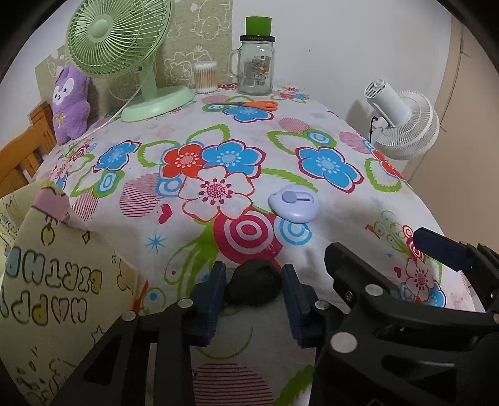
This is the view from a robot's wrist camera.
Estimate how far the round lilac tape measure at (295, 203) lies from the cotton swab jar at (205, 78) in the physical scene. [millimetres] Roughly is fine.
393
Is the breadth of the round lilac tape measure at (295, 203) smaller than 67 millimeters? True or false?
True
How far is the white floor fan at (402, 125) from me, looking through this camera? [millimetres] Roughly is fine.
422
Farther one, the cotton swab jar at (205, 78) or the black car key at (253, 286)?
cotton swab jar
